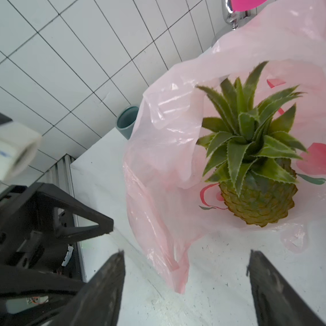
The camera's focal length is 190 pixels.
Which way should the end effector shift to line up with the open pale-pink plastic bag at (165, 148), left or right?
left
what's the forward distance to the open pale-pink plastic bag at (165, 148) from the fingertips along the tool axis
approx. 12.3 cm
